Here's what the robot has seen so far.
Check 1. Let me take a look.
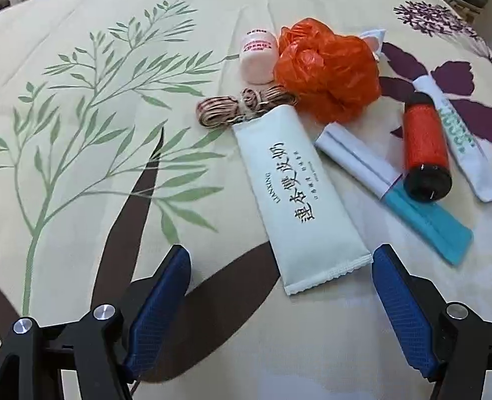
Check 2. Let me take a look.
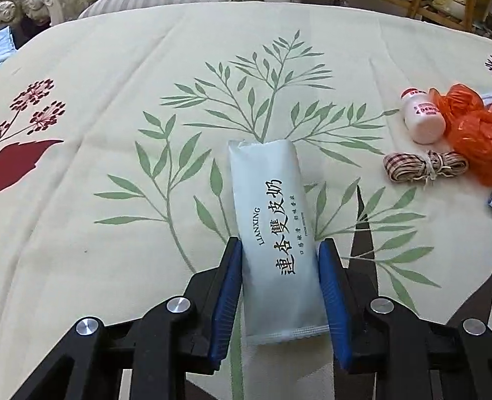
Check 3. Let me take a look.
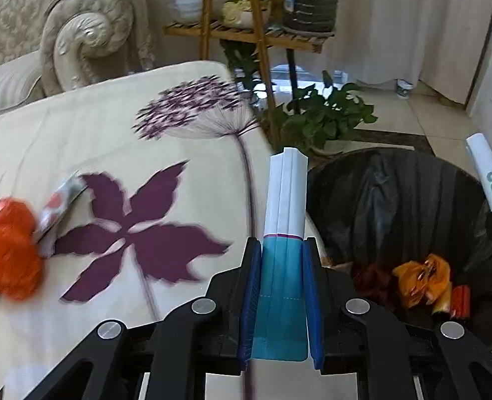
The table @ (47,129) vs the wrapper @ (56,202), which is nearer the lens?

wrapper

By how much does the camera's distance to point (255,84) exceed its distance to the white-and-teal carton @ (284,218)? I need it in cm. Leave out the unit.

90.7

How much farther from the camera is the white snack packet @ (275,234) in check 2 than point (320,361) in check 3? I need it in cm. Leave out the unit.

5.4

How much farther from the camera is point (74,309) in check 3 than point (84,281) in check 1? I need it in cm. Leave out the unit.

3.7

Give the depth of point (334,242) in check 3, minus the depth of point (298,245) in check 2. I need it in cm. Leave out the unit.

23.4

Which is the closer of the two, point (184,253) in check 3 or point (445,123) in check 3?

point (184,253) in check 3

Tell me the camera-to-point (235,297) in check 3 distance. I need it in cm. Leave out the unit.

8.6

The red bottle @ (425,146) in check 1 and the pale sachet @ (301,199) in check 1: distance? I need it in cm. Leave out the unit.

6.3

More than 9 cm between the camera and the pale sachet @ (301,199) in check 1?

yes

